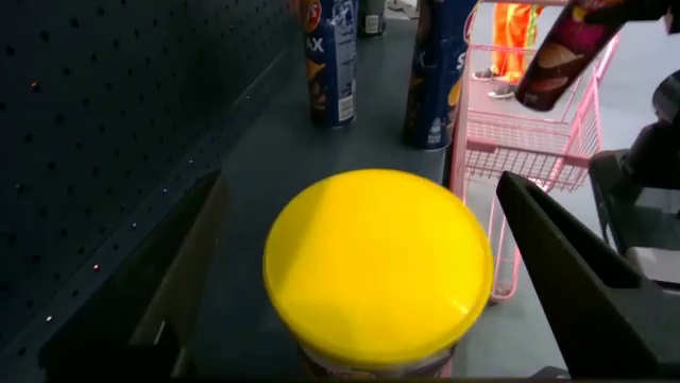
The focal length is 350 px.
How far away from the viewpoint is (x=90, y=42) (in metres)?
0.272

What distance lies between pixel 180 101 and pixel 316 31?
181mm

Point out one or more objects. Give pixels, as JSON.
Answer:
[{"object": "pink cart", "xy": [531, 138]}]

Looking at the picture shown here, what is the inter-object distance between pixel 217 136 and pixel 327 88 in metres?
0.159

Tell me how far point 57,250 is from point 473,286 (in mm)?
318

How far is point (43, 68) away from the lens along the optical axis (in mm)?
244

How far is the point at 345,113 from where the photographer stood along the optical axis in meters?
0.502

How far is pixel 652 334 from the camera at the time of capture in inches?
2.64

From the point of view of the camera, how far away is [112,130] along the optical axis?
30.3 centimetres

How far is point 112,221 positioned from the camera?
1.047 ft

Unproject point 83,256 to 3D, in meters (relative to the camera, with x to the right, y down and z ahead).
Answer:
(-0.221, 0.047, 0.297)

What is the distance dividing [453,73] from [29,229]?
41.9 cm

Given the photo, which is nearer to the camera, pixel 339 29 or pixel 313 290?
pixel 313 290

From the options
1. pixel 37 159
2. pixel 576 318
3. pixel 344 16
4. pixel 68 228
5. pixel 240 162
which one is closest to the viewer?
pixel 576 318

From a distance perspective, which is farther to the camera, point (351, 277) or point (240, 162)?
point (240, 162)

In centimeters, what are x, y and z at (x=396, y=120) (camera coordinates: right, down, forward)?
(8.5, -12.1, 51.9)

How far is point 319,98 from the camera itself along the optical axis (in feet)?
1.588

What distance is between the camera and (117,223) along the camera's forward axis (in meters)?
0.324
